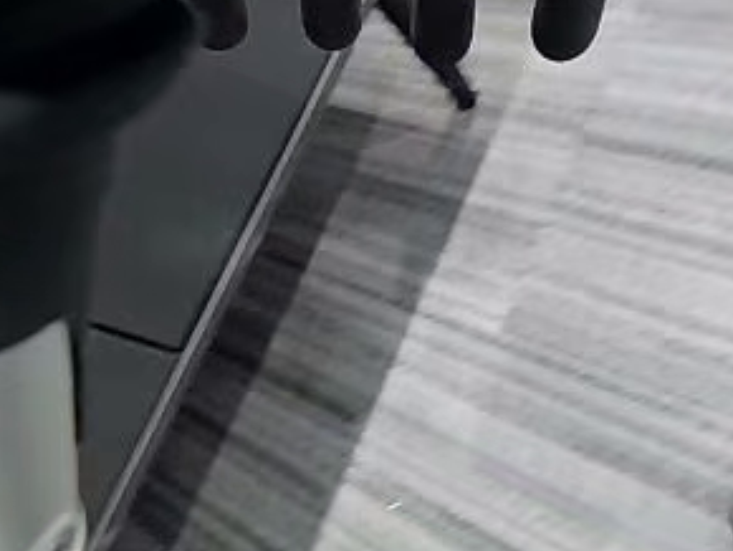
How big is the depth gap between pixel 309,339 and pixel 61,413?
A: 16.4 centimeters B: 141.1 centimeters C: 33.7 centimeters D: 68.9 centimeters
D
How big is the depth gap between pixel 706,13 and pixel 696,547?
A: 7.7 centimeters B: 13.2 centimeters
B
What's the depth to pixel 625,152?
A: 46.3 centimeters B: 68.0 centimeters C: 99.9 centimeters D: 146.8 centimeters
B
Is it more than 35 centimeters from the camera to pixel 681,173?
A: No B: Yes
B
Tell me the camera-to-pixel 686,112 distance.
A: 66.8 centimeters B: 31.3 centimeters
A
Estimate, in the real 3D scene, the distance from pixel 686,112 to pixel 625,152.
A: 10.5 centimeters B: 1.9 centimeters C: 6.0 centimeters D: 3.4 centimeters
C
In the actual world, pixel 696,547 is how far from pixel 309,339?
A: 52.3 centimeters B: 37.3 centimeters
B
